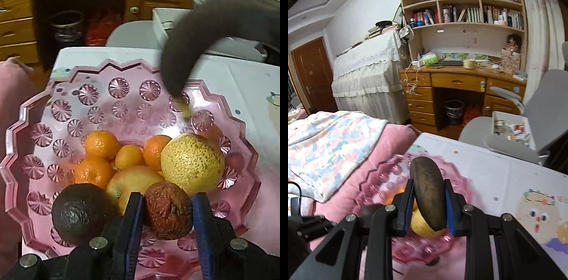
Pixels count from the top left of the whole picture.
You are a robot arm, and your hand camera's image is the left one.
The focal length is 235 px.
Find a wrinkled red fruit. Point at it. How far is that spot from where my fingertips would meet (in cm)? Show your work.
Where the fingertips would meet: at (164, 202), depth: about 13.1 cm
Wrinkled red fruit: at (169, 214), depth: about 11.0 cm
Forward = object depth - fingertip depth = 11.0 - 13.1 = -2.1 cm
Right of the fingertips: about 0.2 cm
Down from the fingertips: about 0.1 cm
Distance = sqrt(forward^2 + right^2 + down^2) = sqrt((-2.1)^2 + 0.2^2 + 0.1^2) = 2.1 cm
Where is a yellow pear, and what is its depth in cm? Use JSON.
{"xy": [192, 163], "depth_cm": 21.3}
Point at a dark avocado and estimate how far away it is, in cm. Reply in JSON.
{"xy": [80, 214], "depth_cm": 16.5}
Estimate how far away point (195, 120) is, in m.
0.306
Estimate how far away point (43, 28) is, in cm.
110.9
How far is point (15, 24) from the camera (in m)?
0.921
